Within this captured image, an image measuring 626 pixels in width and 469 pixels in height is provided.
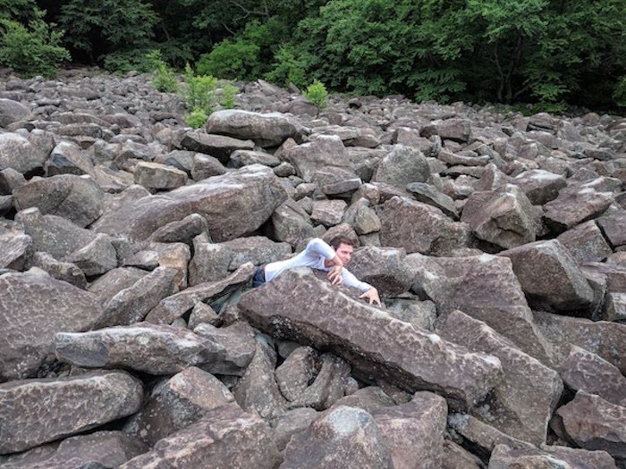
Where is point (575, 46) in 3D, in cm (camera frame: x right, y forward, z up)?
(892, 1702, 641)

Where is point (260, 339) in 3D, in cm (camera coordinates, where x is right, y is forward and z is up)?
(-39, 370, -78)

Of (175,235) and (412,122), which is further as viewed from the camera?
(412,122)

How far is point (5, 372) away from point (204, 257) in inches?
68.2

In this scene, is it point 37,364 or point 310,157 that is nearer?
point 37,364

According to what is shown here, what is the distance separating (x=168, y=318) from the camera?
3701 millimetres

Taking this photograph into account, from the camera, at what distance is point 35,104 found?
33.2ft

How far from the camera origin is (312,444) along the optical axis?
8.27 ft

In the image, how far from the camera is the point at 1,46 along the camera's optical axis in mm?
19734

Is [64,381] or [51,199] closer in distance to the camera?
[64,381]

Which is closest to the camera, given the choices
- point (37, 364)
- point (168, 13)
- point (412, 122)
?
point (37, 364)

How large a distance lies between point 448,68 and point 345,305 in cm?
1729

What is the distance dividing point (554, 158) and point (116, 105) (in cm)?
900

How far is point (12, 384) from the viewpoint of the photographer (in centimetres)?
286

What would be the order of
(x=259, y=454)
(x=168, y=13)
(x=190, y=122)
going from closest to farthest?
(x=259, y=454), (x=190, y=122), (x=168, y=13)

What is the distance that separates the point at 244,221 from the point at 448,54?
14.7 metres

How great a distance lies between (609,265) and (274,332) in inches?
136

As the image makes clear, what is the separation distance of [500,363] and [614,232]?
10.2 ft

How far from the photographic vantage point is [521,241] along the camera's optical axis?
17.3 ft

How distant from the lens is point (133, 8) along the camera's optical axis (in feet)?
78.6

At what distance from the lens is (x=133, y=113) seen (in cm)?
1061

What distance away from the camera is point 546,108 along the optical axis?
55.5 ft

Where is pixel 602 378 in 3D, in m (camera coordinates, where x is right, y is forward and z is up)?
(2.08, 3.60, -1.03)
